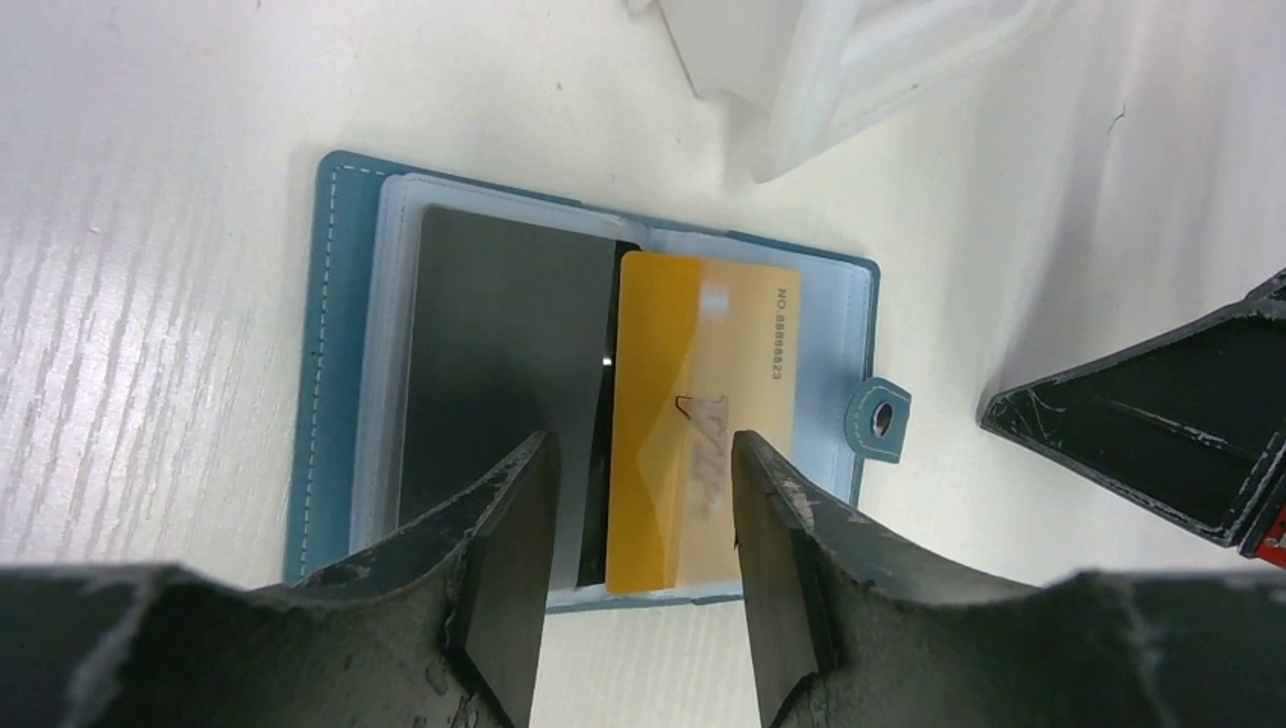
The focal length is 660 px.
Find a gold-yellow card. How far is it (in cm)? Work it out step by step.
Location: (707, 325)
Edge pixels: (694, 584), (711, 261)
Size in the image = √((711 - 694)² + (584 - 261)²) = 323 px
Actual size ≈ 8.4 cm
Depth = focal length × actual size / size in the image = 660 × 8.4 / 323 = 17.2 cm
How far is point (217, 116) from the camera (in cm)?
12.9
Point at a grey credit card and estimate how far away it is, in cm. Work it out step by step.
Location: (516, 279)
Edge pixels: (408, 386), (608, 411)
Size in the image = √((608 - 408)² + (411 - 386)²) = 202 px
Actual size ≈ 4.8 cm
Depth = focal length × actual size / size in the image = 660 × 4.8 / 202 = 15.7 cm
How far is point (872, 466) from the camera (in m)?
0.216
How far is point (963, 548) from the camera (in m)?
0.240
